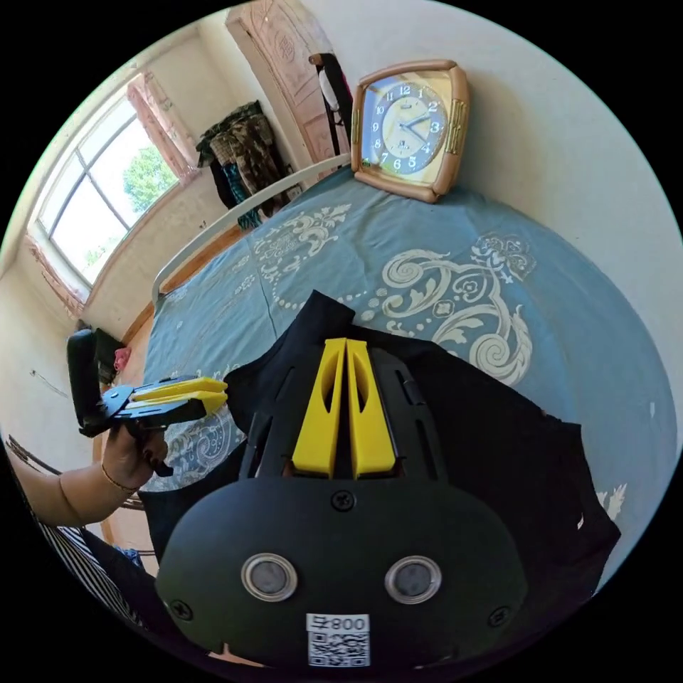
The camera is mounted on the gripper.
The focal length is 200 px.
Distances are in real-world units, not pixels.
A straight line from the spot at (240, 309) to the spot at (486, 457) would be 45.0 cm long.
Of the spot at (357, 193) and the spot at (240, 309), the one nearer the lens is the spot at (240, 309).
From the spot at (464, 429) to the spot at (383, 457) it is 15.0 cm.
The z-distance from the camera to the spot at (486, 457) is 14.2 cm.
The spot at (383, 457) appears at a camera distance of 6.1 cm.
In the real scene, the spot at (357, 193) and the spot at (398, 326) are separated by 47.8 cm, point to point.
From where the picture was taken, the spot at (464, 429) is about 16.2 cm away.
